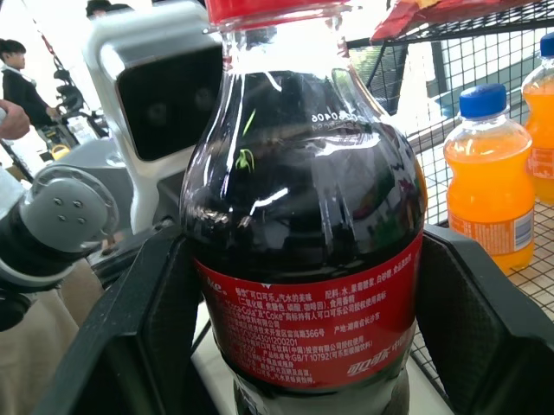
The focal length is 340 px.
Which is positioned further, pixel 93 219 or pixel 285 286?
pixel 93 219

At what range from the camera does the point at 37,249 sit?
8.83 inches

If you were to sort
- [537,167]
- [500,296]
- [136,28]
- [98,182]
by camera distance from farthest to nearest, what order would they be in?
[537,167], [98,182], [136,28], [500,296]

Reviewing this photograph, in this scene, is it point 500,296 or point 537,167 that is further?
point 537,167

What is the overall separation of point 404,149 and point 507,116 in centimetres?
23.3

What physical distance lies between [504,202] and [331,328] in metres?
0.26

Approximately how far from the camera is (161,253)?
0.07 metres

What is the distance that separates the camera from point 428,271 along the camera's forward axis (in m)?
0.08

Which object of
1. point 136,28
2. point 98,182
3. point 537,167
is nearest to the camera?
point 136,28

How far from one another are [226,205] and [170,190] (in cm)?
7.5

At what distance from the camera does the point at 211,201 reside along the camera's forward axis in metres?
0.07

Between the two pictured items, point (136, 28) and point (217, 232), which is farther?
point (136, 28)

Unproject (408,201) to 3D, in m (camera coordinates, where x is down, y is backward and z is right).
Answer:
(-0.001, -0.067, 0.026)

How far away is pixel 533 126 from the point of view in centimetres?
32.6

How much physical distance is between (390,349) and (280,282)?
0.03 m

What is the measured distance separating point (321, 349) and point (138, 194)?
0.335ft

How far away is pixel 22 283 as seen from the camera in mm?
247

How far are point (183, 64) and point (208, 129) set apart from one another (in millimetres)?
44

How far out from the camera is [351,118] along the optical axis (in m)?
0.07

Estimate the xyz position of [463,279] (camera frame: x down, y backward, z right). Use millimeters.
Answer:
(14, -66, 37)

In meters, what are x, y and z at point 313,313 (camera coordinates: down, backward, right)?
(0.020, -0.064, 0.007)

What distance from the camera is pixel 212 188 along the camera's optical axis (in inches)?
2.73

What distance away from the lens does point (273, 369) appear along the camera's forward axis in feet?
0.24
